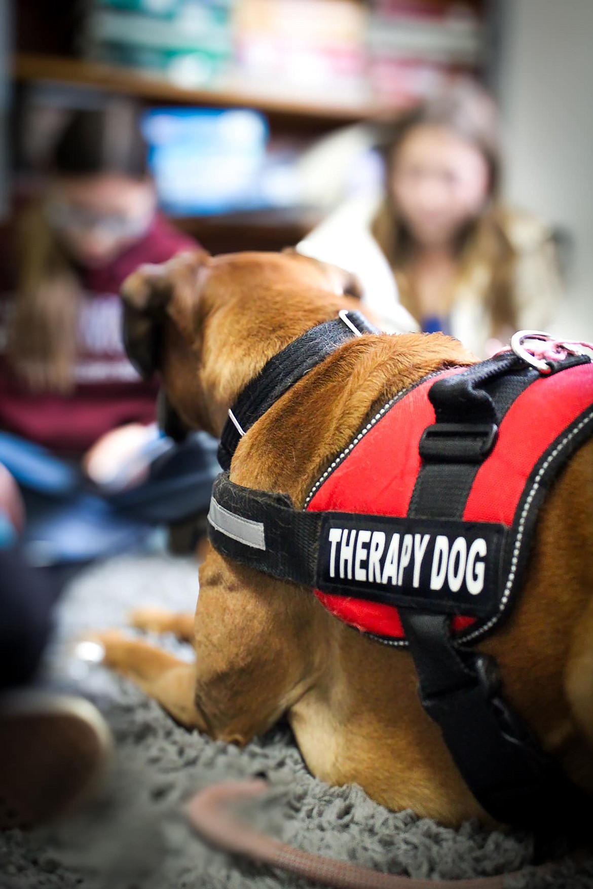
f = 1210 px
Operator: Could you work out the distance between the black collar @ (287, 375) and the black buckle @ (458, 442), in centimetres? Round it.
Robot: about 17cm
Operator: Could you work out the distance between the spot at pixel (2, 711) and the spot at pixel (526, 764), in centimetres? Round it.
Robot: about 34cm
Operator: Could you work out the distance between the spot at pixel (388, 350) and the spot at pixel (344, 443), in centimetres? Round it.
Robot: about 8cm
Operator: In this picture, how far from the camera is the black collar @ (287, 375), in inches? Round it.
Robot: about 36in
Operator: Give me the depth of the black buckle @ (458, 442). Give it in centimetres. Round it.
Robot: about 79cm
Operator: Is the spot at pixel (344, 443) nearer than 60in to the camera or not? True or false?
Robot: true
